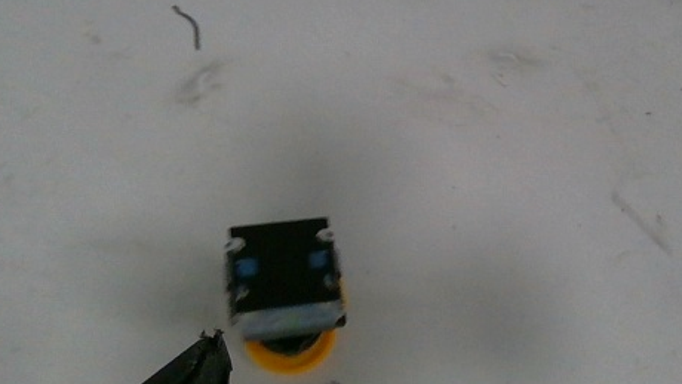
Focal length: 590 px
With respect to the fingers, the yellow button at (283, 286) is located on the left.
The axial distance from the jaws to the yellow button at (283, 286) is 3 in.
